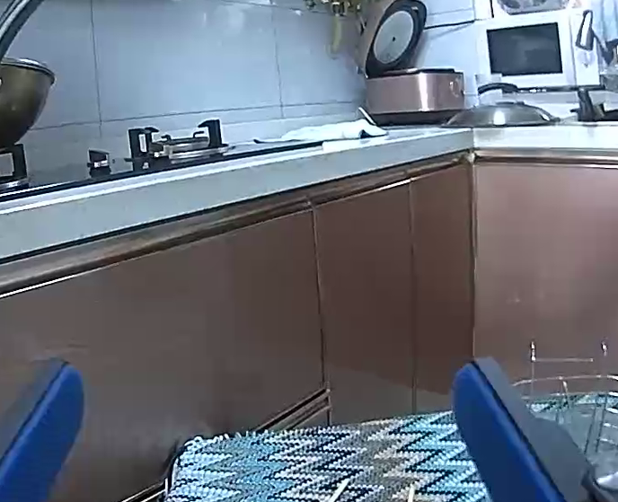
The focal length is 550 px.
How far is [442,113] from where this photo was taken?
160.6 cm

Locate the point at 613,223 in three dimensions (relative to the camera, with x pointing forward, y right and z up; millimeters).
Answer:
(1085, 671, 51)

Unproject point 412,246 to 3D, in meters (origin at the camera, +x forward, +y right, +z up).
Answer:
(1.084, 0.206, 0.008)

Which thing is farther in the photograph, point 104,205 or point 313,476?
point 313,476

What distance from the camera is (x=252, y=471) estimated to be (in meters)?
0.620

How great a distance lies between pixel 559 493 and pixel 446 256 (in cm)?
116.1

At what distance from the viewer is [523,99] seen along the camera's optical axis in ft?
5.441

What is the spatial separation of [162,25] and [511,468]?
4.351 feet

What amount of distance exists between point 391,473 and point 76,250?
1.392 ft

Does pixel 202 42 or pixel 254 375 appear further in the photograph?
pixel 202 42

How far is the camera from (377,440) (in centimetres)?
65.8

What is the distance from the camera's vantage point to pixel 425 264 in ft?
3.724

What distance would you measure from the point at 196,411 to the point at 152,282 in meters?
0.192

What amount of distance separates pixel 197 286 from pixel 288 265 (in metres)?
0.172

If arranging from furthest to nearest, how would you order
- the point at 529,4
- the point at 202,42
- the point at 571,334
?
the point at 529,4 > the point at 202,42 > the point at 571,334

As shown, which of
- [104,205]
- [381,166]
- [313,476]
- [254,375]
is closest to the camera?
[104,205]

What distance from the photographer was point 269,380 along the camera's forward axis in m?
0.797

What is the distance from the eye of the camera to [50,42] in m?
1.014

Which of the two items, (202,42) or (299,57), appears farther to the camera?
(299,57)

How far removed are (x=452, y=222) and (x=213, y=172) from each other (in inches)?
27.69

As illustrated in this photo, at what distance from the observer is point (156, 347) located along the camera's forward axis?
2.075ft

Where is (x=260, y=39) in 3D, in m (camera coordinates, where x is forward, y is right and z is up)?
(1.480, -0.131, 0.599)

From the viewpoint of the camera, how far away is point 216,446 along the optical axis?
0.671 meters
